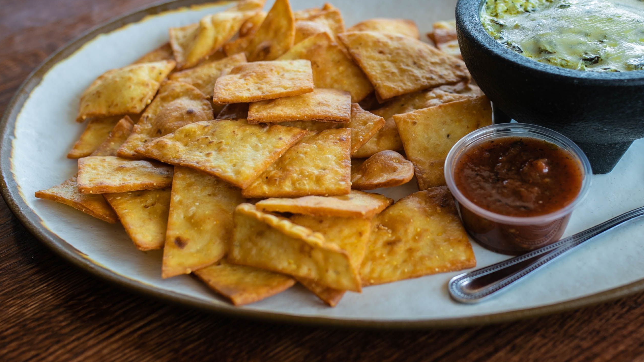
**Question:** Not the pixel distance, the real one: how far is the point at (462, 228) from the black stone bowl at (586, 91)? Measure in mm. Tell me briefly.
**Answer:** About 76mm apart.

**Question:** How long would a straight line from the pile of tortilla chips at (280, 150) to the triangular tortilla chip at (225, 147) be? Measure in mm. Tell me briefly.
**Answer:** roughly 25mm

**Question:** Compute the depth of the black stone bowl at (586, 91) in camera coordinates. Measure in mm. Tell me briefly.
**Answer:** That's 325mm.

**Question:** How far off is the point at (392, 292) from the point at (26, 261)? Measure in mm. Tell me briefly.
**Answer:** They're about 154mm apart.

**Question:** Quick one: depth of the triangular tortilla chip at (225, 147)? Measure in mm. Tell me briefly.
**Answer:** Depth: 359mm.

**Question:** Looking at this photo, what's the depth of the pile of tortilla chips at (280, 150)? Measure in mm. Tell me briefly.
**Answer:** 358mm, roughly.

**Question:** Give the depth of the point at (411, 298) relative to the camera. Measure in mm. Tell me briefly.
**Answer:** The camera is 309mm from the point at (411, 298).

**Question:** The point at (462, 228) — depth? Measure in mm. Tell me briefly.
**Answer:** Somewhere near 338mm.

